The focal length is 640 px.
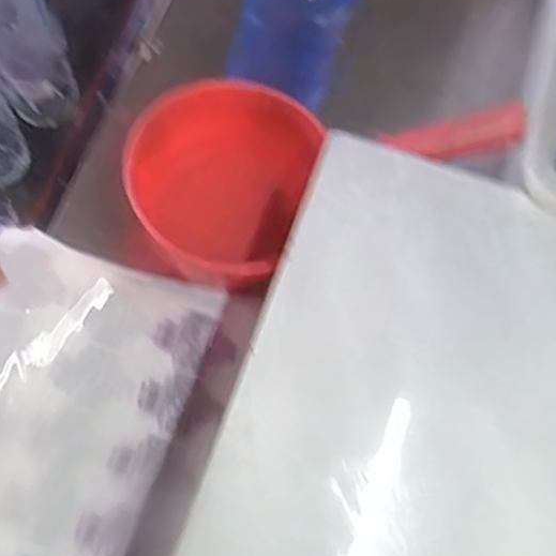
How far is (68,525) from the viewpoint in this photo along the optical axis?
0.47 metres

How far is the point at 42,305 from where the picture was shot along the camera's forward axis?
0.53 meters

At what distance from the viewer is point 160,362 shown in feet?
1.79

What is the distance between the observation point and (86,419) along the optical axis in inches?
20.16

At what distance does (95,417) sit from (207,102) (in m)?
0.28

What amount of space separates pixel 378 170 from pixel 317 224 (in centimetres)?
7.2

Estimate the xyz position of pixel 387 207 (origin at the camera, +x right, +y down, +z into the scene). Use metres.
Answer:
(0.080, -0.050, 0.522)

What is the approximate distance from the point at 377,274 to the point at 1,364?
31.1 cm

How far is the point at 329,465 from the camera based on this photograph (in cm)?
40.7

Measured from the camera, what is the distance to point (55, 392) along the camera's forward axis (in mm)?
514

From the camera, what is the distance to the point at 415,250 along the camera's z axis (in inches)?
20.07

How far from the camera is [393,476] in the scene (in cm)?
41.4

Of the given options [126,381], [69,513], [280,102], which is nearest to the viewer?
[69,513]

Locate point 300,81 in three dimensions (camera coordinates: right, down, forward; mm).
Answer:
(16, -171, 627)

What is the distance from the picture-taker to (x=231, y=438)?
41.8 centimetres

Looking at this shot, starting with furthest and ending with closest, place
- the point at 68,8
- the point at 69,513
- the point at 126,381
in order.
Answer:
the point at 68,8, the point at 126,381, the point at 69,513

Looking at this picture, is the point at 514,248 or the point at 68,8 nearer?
the point at 514,248

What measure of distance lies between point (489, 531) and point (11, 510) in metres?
0.35

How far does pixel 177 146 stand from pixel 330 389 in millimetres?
271

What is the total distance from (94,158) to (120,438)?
0.29 meters

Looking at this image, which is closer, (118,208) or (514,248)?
(514,248)

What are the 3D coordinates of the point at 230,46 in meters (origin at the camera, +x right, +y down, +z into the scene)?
(-0.050, -0.216, 0.664)

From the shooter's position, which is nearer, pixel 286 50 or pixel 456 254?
pixel 456 254
